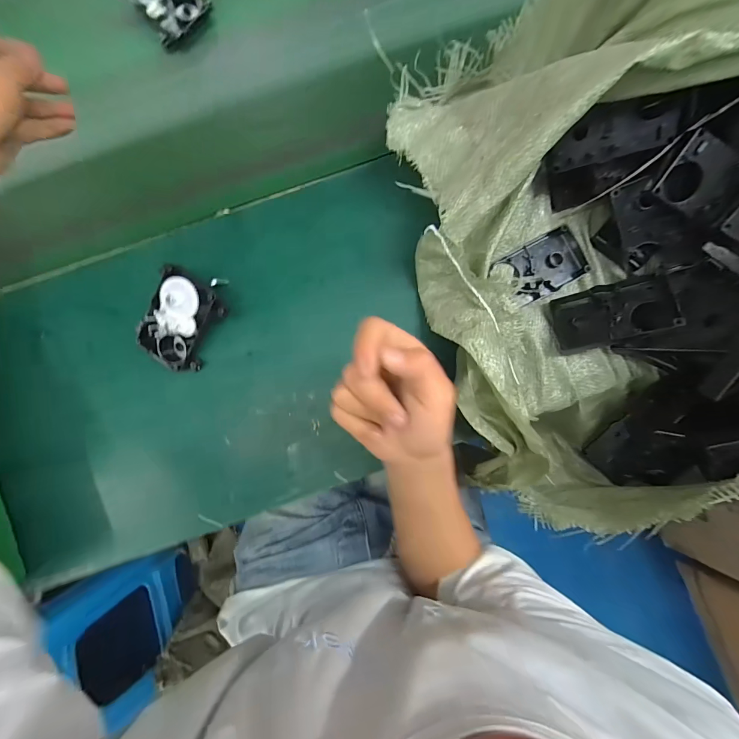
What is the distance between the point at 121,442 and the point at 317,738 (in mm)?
344

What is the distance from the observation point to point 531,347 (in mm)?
393

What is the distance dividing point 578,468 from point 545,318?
0.798ft

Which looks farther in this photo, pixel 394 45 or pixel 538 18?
pixel 394 45

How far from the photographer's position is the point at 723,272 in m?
0.355

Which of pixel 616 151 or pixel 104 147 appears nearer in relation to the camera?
pixel 616 151

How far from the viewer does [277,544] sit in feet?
1.558

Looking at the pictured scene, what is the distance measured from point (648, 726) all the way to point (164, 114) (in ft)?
2.339

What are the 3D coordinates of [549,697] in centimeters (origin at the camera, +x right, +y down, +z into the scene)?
(10.4, 18.8, 20.6)

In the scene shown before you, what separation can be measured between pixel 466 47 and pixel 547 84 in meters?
0.132

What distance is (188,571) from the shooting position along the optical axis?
1.019 metres

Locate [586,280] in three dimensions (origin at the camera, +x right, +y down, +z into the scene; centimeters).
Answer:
(25.0, -10.3, 41.2)

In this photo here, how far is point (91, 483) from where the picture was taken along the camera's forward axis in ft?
1.309

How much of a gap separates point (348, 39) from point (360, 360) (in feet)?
1.565

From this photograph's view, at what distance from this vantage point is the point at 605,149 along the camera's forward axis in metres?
0.330

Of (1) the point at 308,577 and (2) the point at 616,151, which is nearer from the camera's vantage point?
(2) the point at 616,151

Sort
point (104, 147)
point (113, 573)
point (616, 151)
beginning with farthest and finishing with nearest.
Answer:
point (113, 573) → point (104, 147) → point (616, 151)

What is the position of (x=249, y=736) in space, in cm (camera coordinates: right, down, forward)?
(-6.3, 19.4, 18.9)

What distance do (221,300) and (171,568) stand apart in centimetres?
93.3

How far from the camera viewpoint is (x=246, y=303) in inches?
16.44

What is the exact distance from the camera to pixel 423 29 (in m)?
0.441

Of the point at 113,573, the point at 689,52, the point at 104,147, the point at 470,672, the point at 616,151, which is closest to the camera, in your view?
the point at 470,672

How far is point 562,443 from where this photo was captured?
51.3cm
